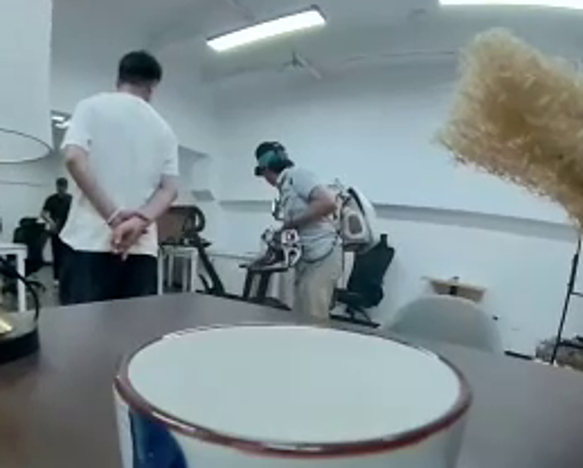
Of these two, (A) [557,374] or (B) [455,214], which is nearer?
(A) [557,374]

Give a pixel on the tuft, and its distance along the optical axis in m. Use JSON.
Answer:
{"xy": [530, 131], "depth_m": 0.106}

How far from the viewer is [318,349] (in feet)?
0.249

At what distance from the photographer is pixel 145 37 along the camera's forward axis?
413.3 cm

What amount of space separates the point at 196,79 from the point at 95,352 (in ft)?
17.541

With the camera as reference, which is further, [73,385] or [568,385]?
[568,385]

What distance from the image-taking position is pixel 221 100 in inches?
206.85

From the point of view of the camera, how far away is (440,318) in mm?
904

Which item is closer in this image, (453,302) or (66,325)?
(66,325)

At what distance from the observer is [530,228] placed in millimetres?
3226

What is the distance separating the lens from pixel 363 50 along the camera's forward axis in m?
3.874

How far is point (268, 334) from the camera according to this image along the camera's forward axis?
3.26 inches

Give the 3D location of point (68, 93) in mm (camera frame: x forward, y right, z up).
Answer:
(3420, -2408, 1689)

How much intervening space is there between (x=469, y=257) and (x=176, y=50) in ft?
14.241

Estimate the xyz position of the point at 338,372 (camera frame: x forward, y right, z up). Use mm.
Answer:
(65, 10, -28)

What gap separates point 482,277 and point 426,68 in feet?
7.989

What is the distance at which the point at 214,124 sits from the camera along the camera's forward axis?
5.314 m

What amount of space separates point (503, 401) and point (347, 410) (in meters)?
0.335
